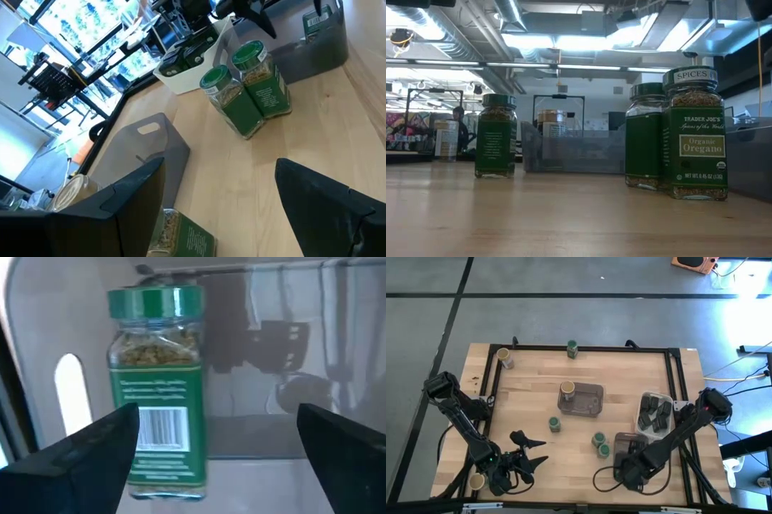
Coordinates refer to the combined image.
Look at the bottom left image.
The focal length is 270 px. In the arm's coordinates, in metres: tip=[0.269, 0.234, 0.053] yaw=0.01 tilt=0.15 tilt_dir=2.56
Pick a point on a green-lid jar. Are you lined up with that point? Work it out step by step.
Green-lid jar: pixel (156, 391)
Going straight down, the gripper lands at: (225, 376)
Error right in the image: about -0.029 m
Error up in the image: about 0.006 m (as if seen from straight overhead; perspective puts the point's pixel below the landing spot)
Image right, in the arm's axes = (cos(yaw), sin(yaw)) = (cos(0.01), sin(0.01)) = (1.000, 0.010)
Image up, in the arm's axes = (-sin(yaw), cos(yaw)) = (-0.010, 1.000)
Move = error right * image right + error up * image up = -0.029 * (1.000, 0.010) + 0.006 * (-0.010, 1.000) = (-0.029, 0.006) m
Target = tip + move = (0.269, 0.234) + (-0.029, 0.006) = (0.240, 0.240) m
Length of the move = sqrt((-0.029)^2 + 0.006^2) = 0.030 m
Lined up (within 0.02 m)? 0.030 >= 0.02, so no
